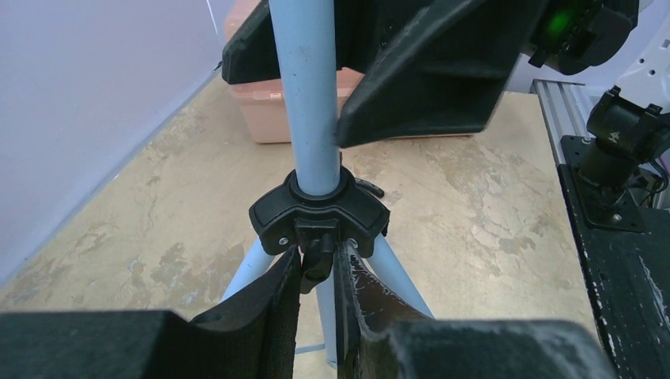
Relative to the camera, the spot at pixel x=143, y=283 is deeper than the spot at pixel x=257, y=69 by 285mm.
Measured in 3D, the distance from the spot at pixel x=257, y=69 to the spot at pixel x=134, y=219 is 453mm.
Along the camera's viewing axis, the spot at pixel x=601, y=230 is 452mm out.
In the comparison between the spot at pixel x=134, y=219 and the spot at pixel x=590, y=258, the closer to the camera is the spot at pixel x=590, y=258.
